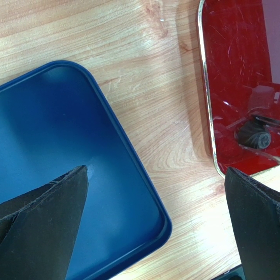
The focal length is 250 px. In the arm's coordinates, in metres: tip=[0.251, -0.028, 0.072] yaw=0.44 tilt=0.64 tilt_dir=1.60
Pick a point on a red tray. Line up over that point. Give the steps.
Red tray: pixel (232, 70)
Spot straight below the gripper: (133, 142)
Error right in the image ≈ 0.085 m
Error up in the image ≈ 0.059 m
Image right, in the arm's axes = (cos(yaw), sin(yaw)) = (cos(0.44), sin(0.44)) = (0.905, 0.426)
Image up, in the arm's axes = (-sin(yaw), cos(yaw)) = (-0.426, 0.905)
Move = error right · image right + error up · image up = 0.085 · (0.905, 0.426) + 0.059 · (-0.426, 0.905) = (0.052, 0.090) m
Goal = tip + move = (0.251, -0.028) + (0.052, 0.090) = (0.303, 0.062) m
Length of the move = √(0.052² + 0.090²) = 0.104 m
Lined up before the move (within 0.02 m)? 0.104 ≥ 0.02, so no
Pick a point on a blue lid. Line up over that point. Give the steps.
Blue lid: pixel (22, 151)
Spot straight below the gripper: (133, 142)
Error right in the image ≈ -0.085 m
Error up in the image ≈ -0.001 m
Image right, in the arm's axes = (cos(yaw), sin(yaw)) = (cos(0.44), sin(0.44)) = (0.905, 0.426)
Image up, in the arm's axes = (-sin(yaw), cos(yaw)) = (-0.426, 0.905)
Move = error right · image right + error up · image up = -0.085 · (0.905, 0.426) + (-0.001) · (-0.426, 0.905) = (-0.076, -0.037) m
Goal = tip + move = (0.251, -0.028) + (-0.076, -0.037) = (0.175, -0.065) m
Length of the move = √((-0.076)² + (-0.037)²) = 0.085 m
Lined up before the move (within 0.02 m)? 0.085 ≥ 0.02, so no
